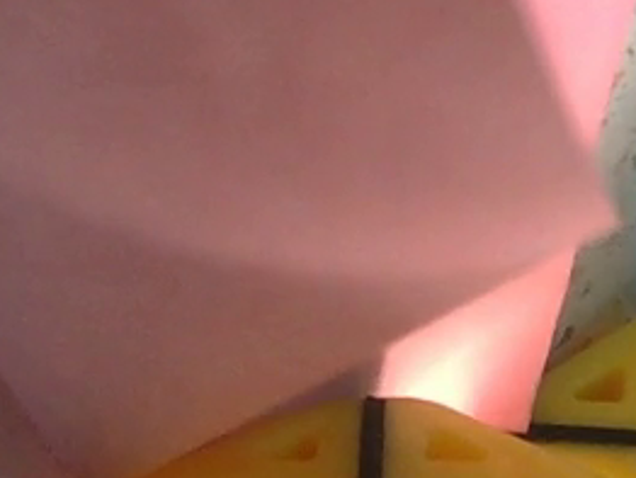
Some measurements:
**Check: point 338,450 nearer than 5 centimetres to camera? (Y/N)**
N

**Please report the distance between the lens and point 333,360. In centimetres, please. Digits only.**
8.6

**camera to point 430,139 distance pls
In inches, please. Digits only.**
3.0

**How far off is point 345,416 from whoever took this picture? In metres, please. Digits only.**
0.087

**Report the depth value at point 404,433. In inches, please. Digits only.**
3.3

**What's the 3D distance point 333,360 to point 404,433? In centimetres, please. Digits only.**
0.9

